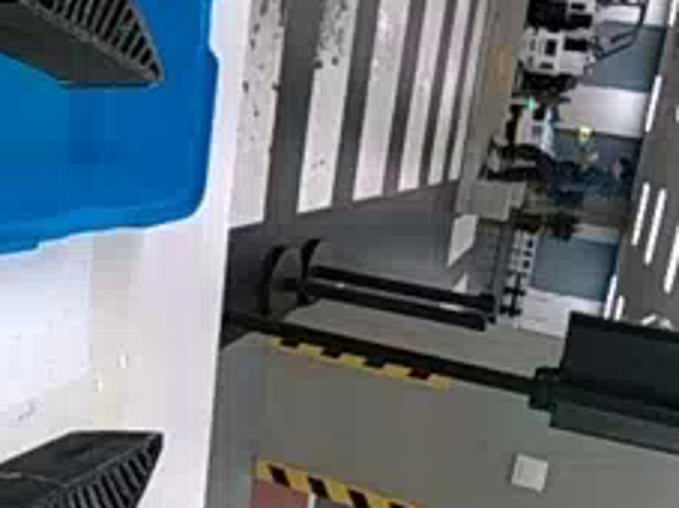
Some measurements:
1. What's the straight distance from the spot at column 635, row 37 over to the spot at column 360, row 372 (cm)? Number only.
1048.1
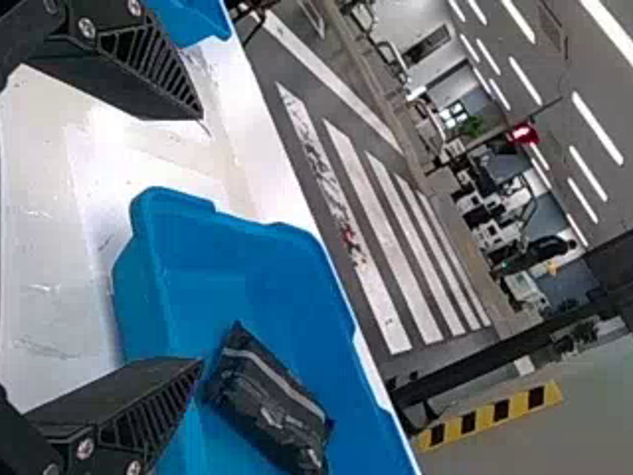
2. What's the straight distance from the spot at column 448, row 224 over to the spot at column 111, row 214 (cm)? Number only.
737.6
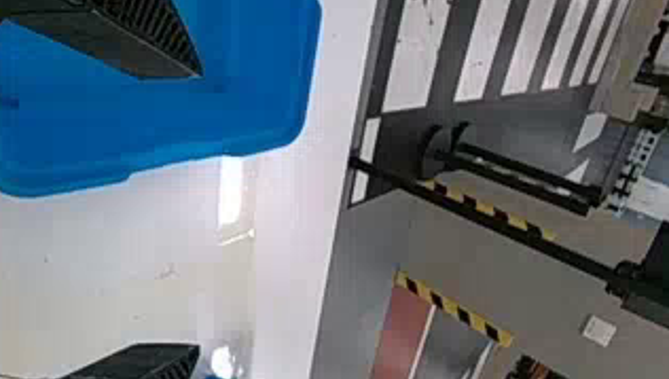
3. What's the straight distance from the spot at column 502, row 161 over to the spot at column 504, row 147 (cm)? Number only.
118.3
